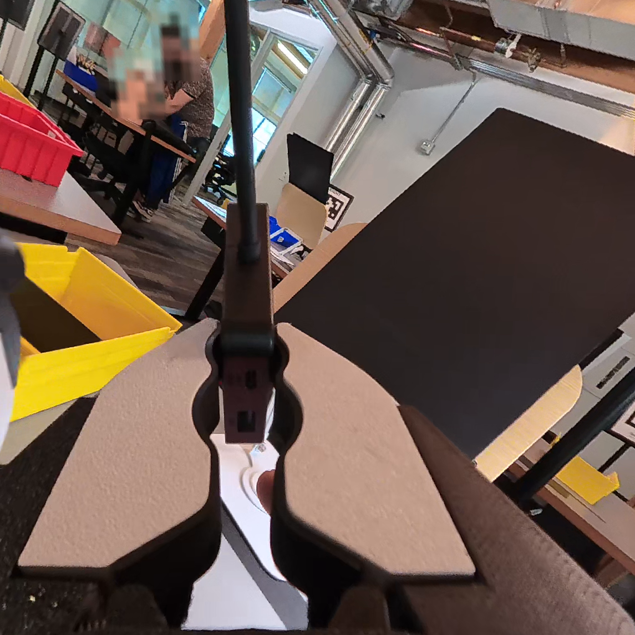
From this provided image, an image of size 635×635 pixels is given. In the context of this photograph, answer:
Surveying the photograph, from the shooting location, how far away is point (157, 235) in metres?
4.221

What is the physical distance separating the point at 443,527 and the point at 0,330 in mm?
307

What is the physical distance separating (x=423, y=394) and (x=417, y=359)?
42 millimetres

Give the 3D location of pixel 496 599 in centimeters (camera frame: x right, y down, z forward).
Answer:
(2.4, 3.9, 6.2)

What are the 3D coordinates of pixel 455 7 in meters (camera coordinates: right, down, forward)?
(1.123, -2.608, 4.322)

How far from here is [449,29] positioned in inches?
167.91

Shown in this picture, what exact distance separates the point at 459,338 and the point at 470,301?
4.5cm

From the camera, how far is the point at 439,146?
201.55 inches

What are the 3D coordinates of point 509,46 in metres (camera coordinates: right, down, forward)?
(1.337, -1.922, 3.689)

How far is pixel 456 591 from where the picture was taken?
6.2cm

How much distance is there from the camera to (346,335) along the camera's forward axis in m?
0.545

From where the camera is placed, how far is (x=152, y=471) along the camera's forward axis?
0.236 ft

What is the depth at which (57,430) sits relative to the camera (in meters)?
0.077

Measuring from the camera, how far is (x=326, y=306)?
22.52 inches

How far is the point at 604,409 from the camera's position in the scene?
3.832ft
